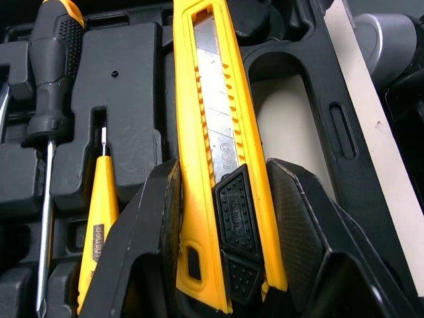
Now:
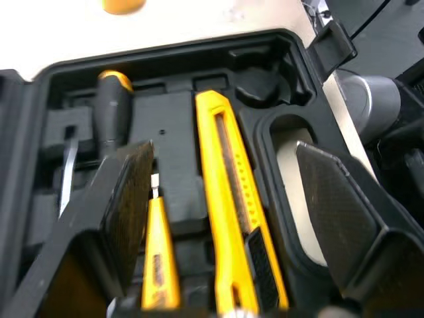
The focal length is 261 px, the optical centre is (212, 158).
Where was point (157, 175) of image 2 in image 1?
[105, 128]
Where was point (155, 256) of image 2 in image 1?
[96, 227]
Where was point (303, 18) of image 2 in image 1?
out of view
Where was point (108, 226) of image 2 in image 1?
on the gripper
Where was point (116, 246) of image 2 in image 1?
on the gripper
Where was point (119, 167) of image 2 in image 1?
on the gripper
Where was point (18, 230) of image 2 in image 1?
out of view
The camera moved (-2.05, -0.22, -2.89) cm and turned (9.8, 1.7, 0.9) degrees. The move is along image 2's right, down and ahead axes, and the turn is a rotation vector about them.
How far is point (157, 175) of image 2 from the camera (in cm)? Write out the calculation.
In image 1: (105, 128)
Lens distortion: small
With the camera's turn undone = (105, 128) rotated by (-9.8, -1.7, -0.9) degrees = (96, 174)
Shift in x = 96 − 157 = -61 px
Pixels from centre = 96 − 212 = -116 px
Depth = (focal length × move right − pixels from centre × move ahead) ÷ shift = (261 × (-2.05) − (-116) × (-2.89)) ÷ (-61) = (-535.05 − 335.24) ÷ (-61) = -870.29 ÷ (-61) = 14.3 cm
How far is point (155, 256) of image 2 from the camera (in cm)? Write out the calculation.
In image 1: (96, 227)
Lens distortion: small
With the camera's turn undone = (96, 227) rotated by (-9.8, -1.7, -0.9) degrees = (80, 281)
Shift in x = 80 − 155 = -75 px
Pixels from centre = 80 − 212 = -132 px
Depth = (focal length × move right − pixels from centre × move ahead) ÷ shift = (261 × (-2.05) − (-132) × (-2.89)) ÷ (-75) = (-535.05 − 381.48) ÷ (-75) = -916.53 ÷ (-75) = 12.2 cm
